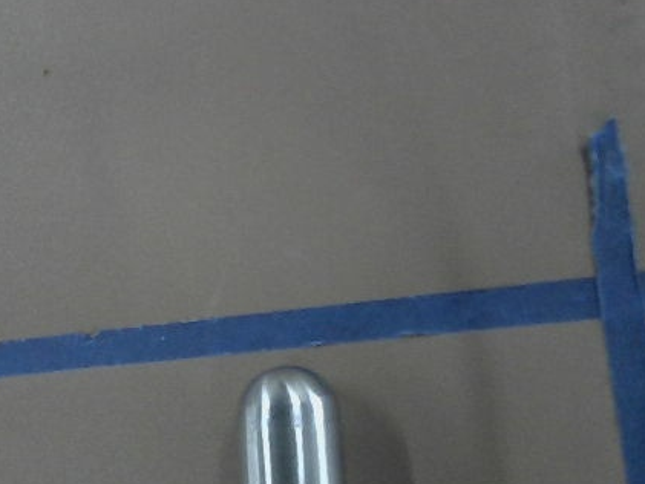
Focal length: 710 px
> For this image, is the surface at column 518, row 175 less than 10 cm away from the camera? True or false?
false
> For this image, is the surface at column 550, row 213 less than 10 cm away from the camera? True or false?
false
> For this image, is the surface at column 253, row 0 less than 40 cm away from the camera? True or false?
true
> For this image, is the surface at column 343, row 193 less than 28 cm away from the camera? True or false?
true
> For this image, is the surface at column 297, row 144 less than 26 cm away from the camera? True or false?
true
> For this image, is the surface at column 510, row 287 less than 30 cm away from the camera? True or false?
true
